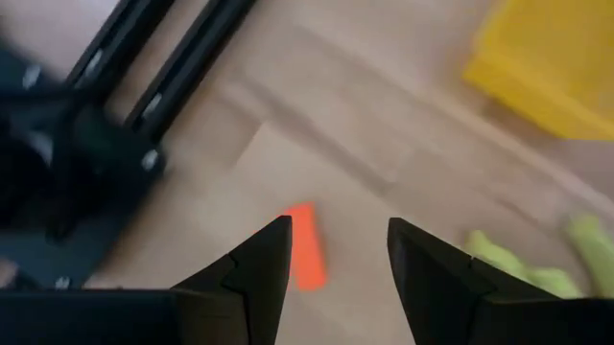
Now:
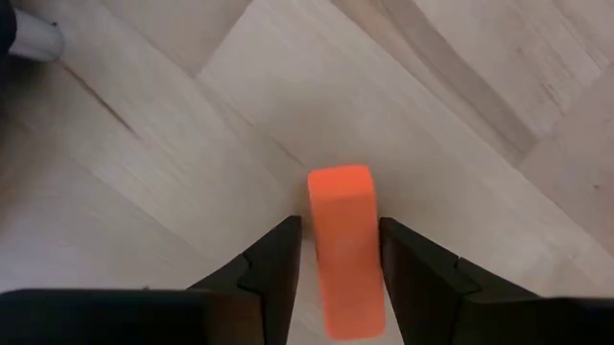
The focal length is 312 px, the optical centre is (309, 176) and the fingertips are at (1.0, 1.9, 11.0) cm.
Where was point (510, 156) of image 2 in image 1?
[377, 193]
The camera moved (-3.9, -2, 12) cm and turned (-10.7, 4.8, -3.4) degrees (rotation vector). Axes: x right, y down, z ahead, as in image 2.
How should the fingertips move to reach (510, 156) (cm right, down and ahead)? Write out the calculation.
Match in image 1: (377, 193)
Lens distortion: small
With the camera's turn undone = (377, 193) rotated by (10.7, -4.8, 3.4) degrees = (351, 138)
Shift in x = 351 - 510 = -159 px
Pixels from centre = 351 - 309 = 42 px
Depth = (focal length * move right - pixels from centre * move ahead) / shift = (312 * (-3.9) - 42 * 12) / (-159) = (-1216.8 - 504) / (-159) = -1720.8 / (-159) = 10.8 cm
Right of the camera = (x - centre x) * depth / focal length = (510 - 309) * 10.8 / 312 = 7.0 cm
Down from the camera = (y - centre y) * depth / focal length = (156 - 176) * 10.8 / 312 = -0.7 cm
From the fingertips = (right, down, depth) - fingertips = (7.0, -0.7, 10.8) - (1.0, 1.9, 11.0) = (6.0, -2.6, -0.2) cm
Is that point where the fingertips would close? no
